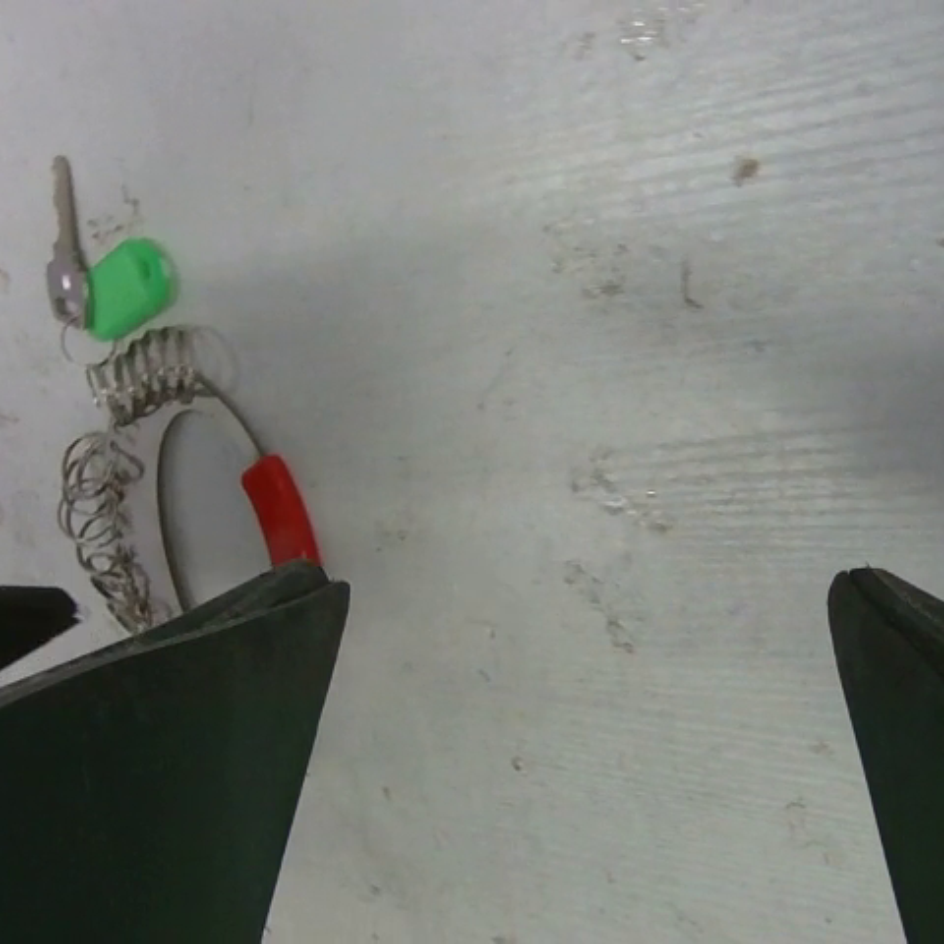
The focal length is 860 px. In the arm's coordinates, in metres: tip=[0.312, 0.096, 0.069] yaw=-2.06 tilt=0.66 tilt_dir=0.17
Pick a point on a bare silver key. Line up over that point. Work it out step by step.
Bare silver key: pixel (63, 274)
Spot straight below the gripper: (702, 458)
Error right in the image: about -0.220 m
Error up in the image: about 0.030 m
Image right, in the arm's axes = (cos(yaw), sin(yaw)) = (cos(-2.06), sin(-2.06)) = (-0.470, -0.883)
Image up, in the arm's axes = (-sin(yaw), cos(yaw)) = (0.883, -0.470)
Move = error right * image right + error up * image up = -0.220 * (-0.470, -0.883) + 0.030 * (0.883, -0.470) = (0.130, 0.180) m
New position = tip + move = (0.312, 0.096) + (0.130, 0.180) = (0.442, 0.276) m
Length of the move = sqrt(0.130^2 + 0.180^2) = 0.222 m
Lined up to begin with (within 0.02 m)? 0.222 >= 0.02, so no
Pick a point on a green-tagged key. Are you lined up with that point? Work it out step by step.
Green-tagged key: pixel (134, 276)
Spot straight below the gripper: (702, 458)
Error right in the image: about -0.182 m
Error up in the image: about 0.032 m
Image right, in the arm's axes = (cos(yaw), sin(yaw)) = (cos(-2.06), sin(-2.06)) = (-0.470, -0.883)
Image up, in the arm's axes = (-sin(yaw), cos(yaw)) = (0.883, -0.470)
Move = error right * image right + error up * image up = -0.182 * (-0.470, -0.883) + 0.032 * (0.883, -0.470) = (0.114, 0.146) m
New position = tip + move = (0.312, 0.096) + (0.114, 0.146) = (0.426, 0.242) m
Length of the move = sqrt(0.114^2 + 0.146^2) = 0.185 m
Lined up (within 0.02 m)? 0.185 >= 0.02, so no
